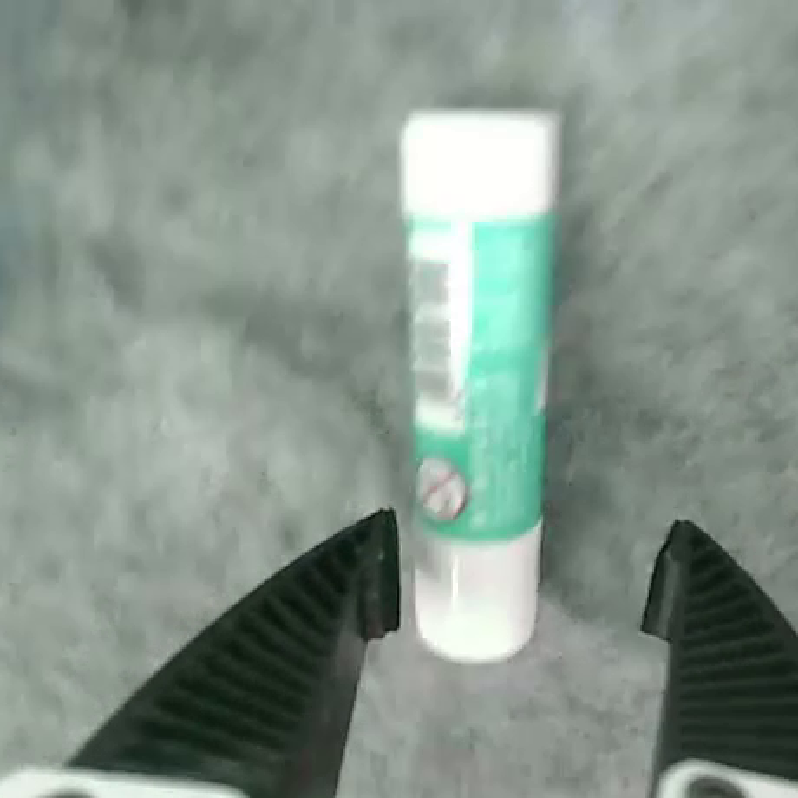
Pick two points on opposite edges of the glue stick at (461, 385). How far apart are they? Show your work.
Actual size ≈ 2.0 cm
Opposite edges: (413, 385), (547, 385)
Size in the image = 547 - 413 = 134 px
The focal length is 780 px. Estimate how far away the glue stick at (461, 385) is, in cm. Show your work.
Depth = focal length * actual size / size in the image = 780 * 2.0 / 134 = 11.6 cm
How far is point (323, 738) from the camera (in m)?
0.093
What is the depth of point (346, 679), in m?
0.105
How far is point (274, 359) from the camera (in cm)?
12.5
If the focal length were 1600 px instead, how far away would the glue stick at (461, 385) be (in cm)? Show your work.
Depth = focal length * actual size / size in the image = 1600 * 2.0 / 134 = 23.9 cm
